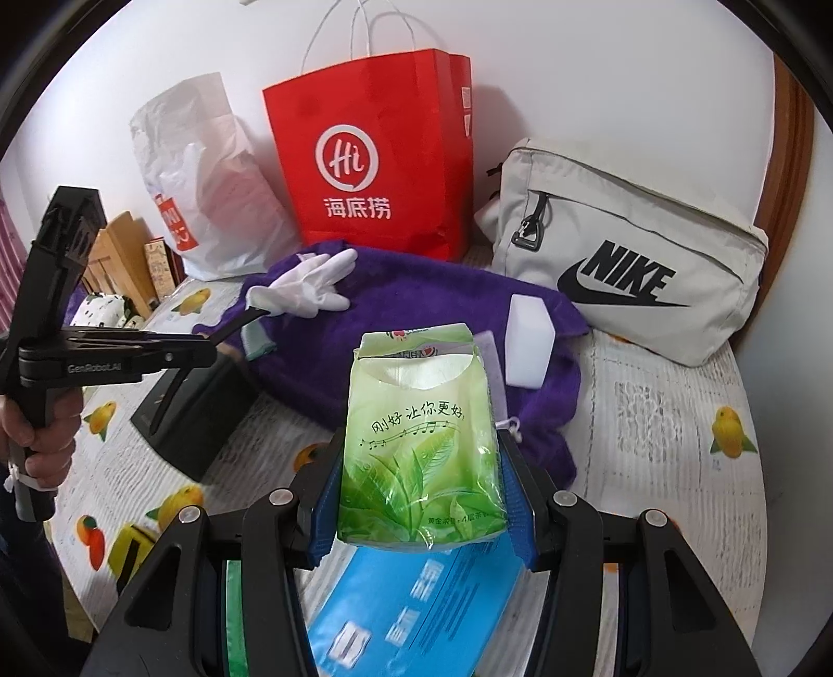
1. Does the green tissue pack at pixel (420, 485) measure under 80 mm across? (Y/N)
Y
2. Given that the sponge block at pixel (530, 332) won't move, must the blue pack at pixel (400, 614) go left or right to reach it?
right
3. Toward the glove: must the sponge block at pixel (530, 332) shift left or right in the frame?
left
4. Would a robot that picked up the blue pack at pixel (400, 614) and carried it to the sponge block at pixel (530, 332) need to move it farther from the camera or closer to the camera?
farther
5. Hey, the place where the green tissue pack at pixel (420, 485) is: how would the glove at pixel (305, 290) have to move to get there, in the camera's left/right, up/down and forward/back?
129 mm to the right, 110 mm down and 239 mm back
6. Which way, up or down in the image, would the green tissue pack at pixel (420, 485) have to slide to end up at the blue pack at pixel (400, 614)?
down
